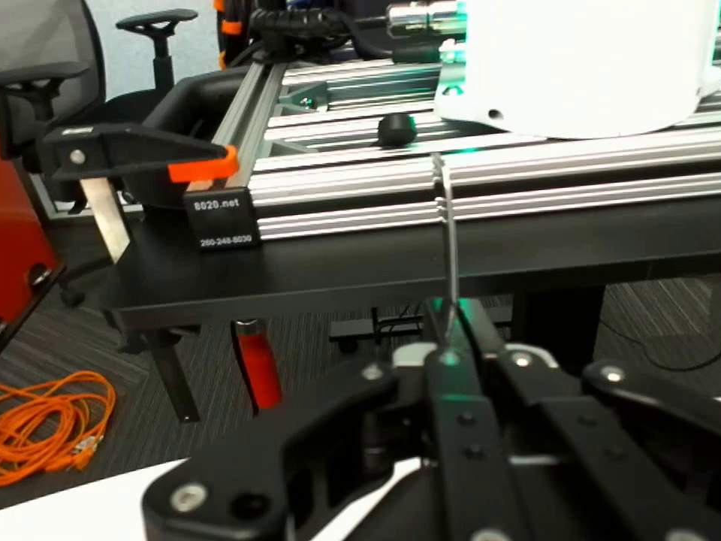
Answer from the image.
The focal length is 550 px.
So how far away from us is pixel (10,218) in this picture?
around 176.8 cm
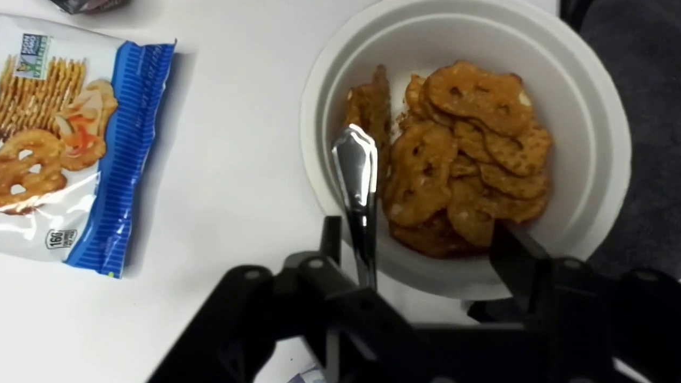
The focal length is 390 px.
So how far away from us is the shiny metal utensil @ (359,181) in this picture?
around 16.6 cm
